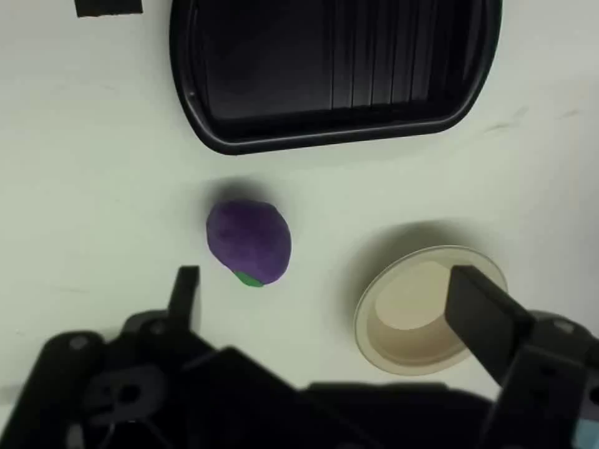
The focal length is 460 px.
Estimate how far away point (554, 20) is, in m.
0.388
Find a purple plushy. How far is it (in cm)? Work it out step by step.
Pixel: (247, 226)
Edges: (248, 200), (248, 284)
Span in pixels = 284 - 200 = 84 px
True span ~ 7.2 cm
Depth = focal length * true span / span in pixels = 460 * 7.2 / 84 = 39.4 cm
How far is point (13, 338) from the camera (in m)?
0.472
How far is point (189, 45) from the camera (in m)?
0.351
